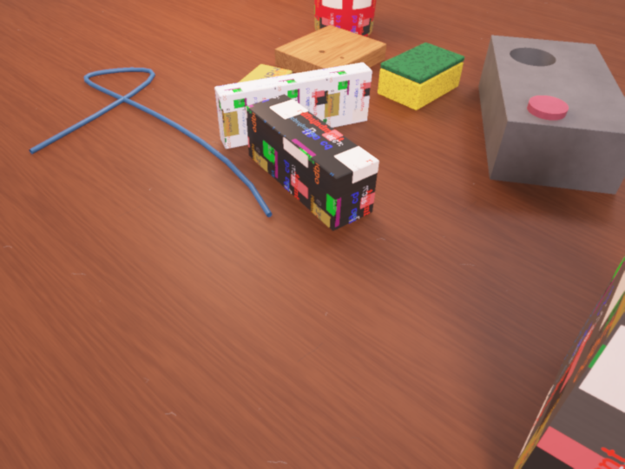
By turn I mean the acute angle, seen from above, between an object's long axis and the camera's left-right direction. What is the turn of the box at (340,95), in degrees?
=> 22°
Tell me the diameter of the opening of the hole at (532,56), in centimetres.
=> 4.6 cm
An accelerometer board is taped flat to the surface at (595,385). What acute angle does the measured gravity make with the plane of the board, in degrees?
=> 0°
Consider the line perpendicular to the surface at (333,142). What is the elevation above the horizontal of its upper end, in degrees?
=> 90°
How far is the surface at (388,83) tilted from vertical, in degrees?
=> 0°
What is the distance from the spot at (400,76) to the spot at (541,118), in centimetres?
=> 17.0 cm
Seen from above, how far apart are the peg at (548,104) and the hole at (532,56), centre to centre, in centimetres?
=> 11.4 cm
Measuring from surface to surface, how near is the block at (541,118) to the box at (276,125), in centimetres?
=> 12.2 cm
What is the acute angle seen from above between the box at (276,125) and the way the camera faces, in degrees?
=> 37°
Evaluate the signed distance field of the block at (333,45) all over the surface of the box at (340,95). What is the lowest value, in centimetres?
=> 6.2 cm
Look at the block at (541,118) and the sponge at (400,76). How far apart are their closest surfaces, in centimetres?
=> 2.4 cm
